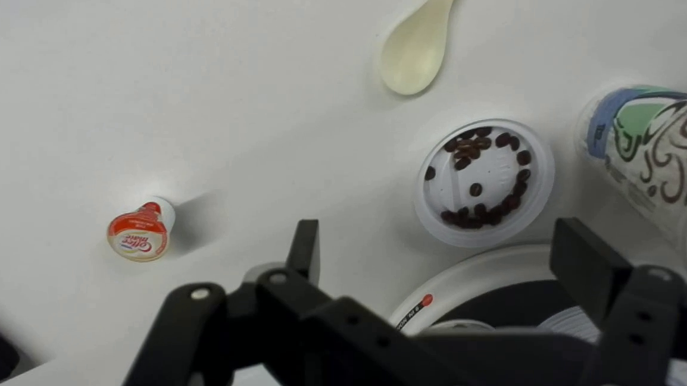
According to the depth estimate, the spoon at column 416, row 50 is 246 mm from the camera.
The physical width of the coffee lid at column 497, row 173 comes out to 95 mm.
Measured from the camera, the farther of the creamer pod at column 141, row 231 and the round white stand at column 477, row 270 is the round white stand.
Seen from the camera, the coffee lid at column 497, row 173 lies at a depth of 292 mm.
